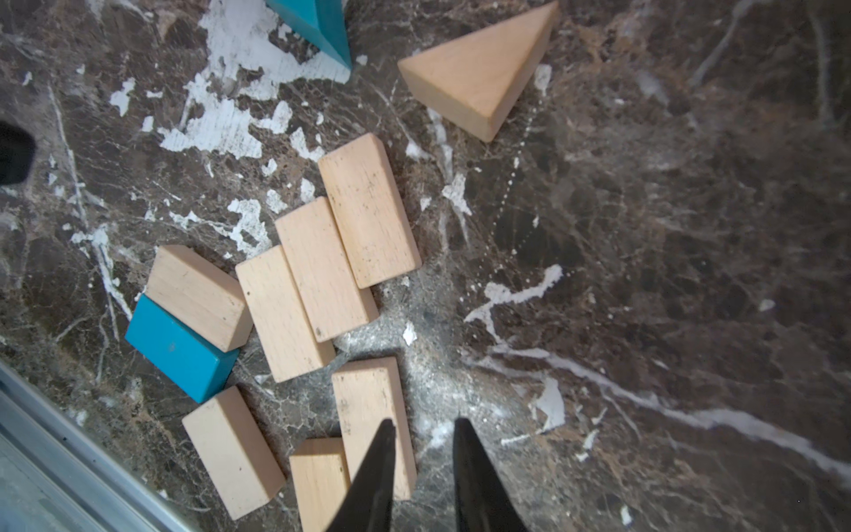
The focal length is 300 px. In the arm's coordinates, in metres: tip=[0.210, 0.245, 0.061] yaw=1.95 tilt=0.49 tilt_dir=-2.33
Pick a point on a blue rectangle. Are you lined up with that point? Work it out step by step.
Blue rectangle: pixel (190, 361)
Where the gripper would land: (447, 376)
Error right in the image ≈ -0.137 m
Error up in the image ≈ 0.002 m
Image right, in the arm's axes = (cos(yaw), sin(yaw)) = (cos(1.95), sin(1.95)) = (-0.370, 0.929)
Image up, in the arm's axes = (-sin(yaw), cos(yaw)) = (-0.929, -0.370)
Move = error right × image right + error up × image up = -0.137 × (-0.370, 0.929) + 0.002 × (-0.929, -0.370) = (0.049, -0.128) m
New position = tip + move = (0.210, 0.245) + (0.049, -0.128) = (0.259, 0.117) m
Length of the move = √(0.049² + (-0.128)²) = 0.137 m
Lined up (within 0.02 m)? 0.137 ≥ 0.02, so no
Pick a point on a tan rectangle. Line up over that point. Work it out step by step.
Tan rectangle: pixel (223, 431)
Where the gripper would land: (447, 376)
Error right in the image ≈ -0.120 m
Error up in the image ≈ -0.033 m
Image right, in the arm's axes = (cos(yaw), sin(yaw)) = (cos(1.95), sin(1.95)) = (-0.370, 0.929)
Image up, in the arm's axes = (-sin(yaw), cos(yaw)) = (-0.929, -0.370)
Move = error right × image right + error up × image up = -0.120 × (-0.370, 0.929) + (-0.033) × (-0.929, -0.370) = (0.075, -0.099) m
New position = tip + move = (0.210, 0.245) + (0.075, -0.099) = (0.285, 0.146) m
Length of the move = √(0.075² + (-0.099)²) = 0.124 m
Lined up to begin with (within 0.02 m)? 0.124 ≥ 0.02, so no
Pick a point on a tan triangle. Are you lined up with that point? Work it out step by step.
Tan triangle: pixel (468, 78)
Where the gripper would land: (447, 376)
Error right in the image ≈ 0.012 m
Error up in the image ≈ 0.113 m
Image right, in the arm's axes = (cos(yaw), sin(yaw)) = (cos(1.95), sin(1.95)) = (-0.370, 0.929)
Image up, in the arm's axes = (-sin(yaw), cos(yaw)) = (-0.929, -0.370)
Move = error right × image right + error up × image up = 0.012 × (-0.370, 0.929) + 0.113 × (-0.929, -0.370) = (-0.109, -0.031) m
New position = tip + move = (0.210, 0.245) + (-0.109, -0.031) = (0.101, 0.214) m
Length of the move = √((-0.109)² + (-0.031)²) = 0.113 m
Lined up (within 0.02 m)? 0.113 ≥ 0.02, so no
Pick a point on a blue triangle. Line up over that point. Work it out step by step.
Blue triangle: pixel (320, 26)
Where the gripper would land: (447, 376)
Error right in the image ≈ -0.046 m
Error up in the image ≈ 0.139 m
Image right, in the arm's axes = (cos(yaw), sin(yaw)) = (cos(1.95), sin(1.95)) = (-0.370, 0.929)
Image up, in the arm's axes = (-sin(yaw), cos(yaw)) = (-0.929, -0.370)
Move = error right × image right + error up × image up = -0.046 × (-0.370, 0.929) + 0.139 × (-0.929, -0.370) = (-0.112, -0.094) m
New position = tip + move = (0.210, 0.245) + (-0.112, -0.094) = (0.098, 0.151) m
Length of the move = √((-0.112)² + (-0.094)²) = 0.146 m
Lined up to begin with (within 0.02 m)? 0.146 ≥ 0.02, so no
